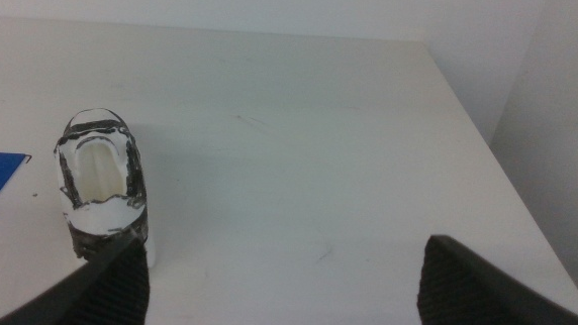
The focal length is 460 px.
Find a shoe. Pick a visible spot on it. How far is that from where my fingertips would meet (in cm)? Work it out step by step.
Where the fingertips would meet: at (288, 264), depth ≈ 11.9 cm
Shoe: at (102, 188), depth ≈ 25.6 cm
Ahead = object depth − fingertip depth = 25.6 − 11.9 = 13.7 cm
Right of the fingertips ≈ -9.6 cm
Down from the fingertips ≈ -0.6 cm
Distance = √(ahead² + right² + down²) = √(13.7² + (-9.6)² + (-0.6)²) = 16.7 cm
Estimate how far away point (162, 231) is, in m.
0.318
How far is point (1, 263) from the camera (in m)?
0.287
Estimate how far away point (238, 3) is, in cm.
61.0
